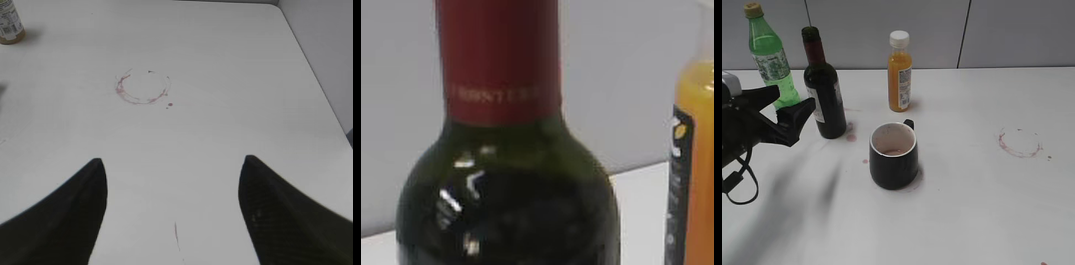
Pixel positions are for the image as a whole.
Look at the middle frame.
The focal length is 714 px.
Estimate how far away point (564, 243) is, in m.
0.186
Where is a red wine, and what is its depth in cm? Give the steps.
Location: (506, 220)
Endpoints: (396, 220), (618, 220)
Apparent size = 618 - 396 = 222 px
Actual size ≈ 6.2 cm
Distance from the camera = focal length · actual size / apparent size = 714 · 6.2 / 222 = 19.9 cm
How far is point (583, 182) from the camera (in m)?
0.193
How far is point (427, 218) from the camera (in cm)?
19.2
